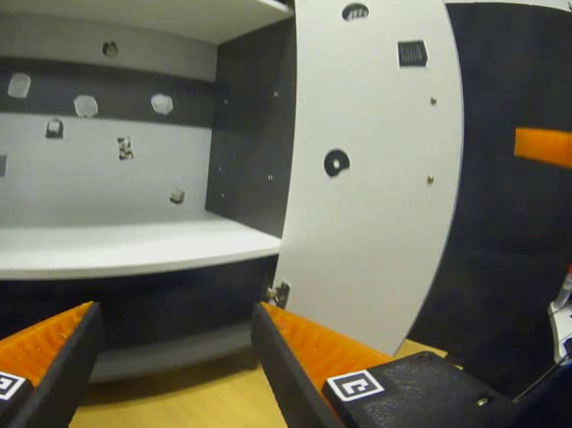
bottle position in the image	No bottle in this image.
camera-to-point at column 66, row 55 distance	37.9 cm.
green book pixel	Not in view.
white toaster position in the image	Can't see any white toaster.
